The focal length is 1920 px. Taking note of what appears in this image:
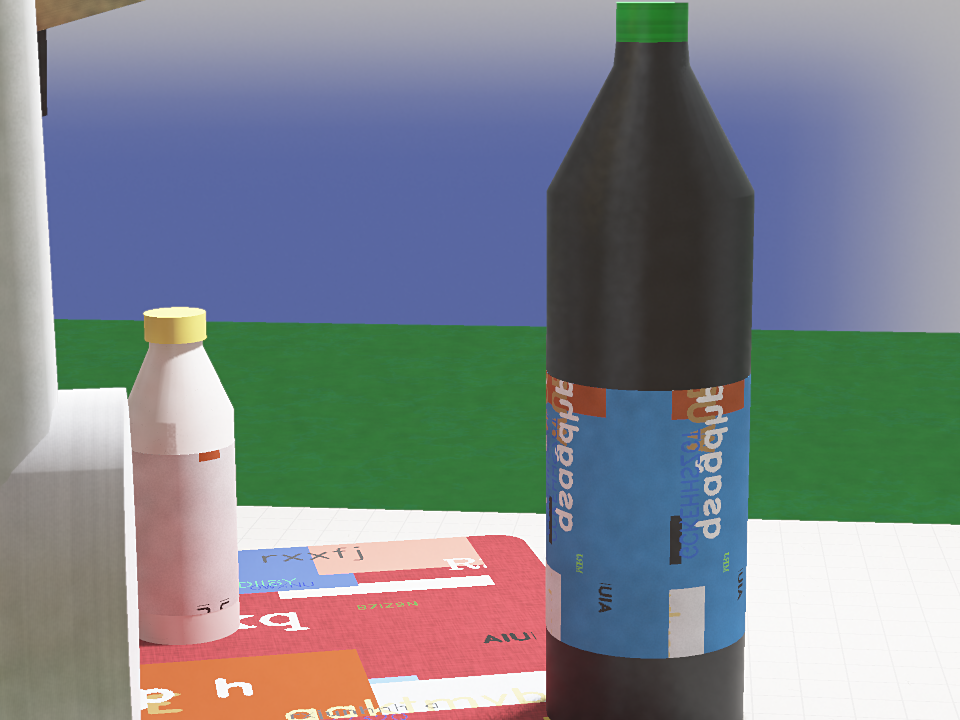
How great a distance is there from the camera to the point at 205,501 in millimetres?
938

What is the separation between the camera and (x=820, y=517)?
11.242 ft

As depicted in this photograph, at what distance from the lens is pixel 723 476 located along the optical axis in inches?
31.66

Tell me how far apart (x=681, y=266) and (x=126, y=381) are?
3984 millimetres

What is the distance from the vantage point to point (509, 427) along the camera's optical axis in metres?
4.14

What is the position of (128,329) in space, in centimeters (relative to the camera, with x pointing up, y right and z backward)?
(8.5, -98.1, -535.9)

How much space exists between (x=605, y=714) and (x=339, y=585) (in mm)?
259

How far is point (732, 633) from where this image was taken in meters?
0.82

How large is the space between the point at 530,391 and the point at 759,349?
80.0 centimetres

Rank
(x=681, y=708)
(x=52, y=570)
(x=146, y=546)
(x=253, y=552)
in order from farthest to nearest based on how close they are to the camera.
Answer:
(x=253, y=552)
(x=146, y=546)
(x=681, y=708)
(x=52, y=570)

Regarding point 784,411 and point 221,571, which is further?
point 784,411

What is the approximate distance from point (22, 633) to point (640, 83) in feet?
1.36

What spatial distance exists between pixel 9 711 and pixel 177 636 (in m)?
0.49

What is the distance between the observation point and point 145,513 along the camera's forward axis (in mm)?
938

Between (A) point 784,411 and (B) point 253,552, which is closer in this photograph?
(B) point 253,552

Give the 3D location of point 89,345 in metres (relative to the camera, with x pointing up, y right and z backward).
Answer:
(0.039, -1.042, -5.122)

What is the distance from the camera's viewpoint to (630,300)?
0.78 metres

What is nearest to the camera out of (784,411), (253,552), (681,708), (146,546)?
(681,708)

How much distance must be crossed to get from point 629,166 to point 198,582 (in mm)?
320

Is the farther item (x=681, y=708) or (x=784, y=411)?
(x=784, y=411)

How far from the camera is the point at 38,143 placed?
0.47 meters

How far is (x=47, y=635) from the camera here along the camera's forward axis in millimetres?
458

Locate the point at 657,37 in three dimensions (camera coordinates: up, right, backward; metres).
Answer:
(0.132, 0.073, -0.787)
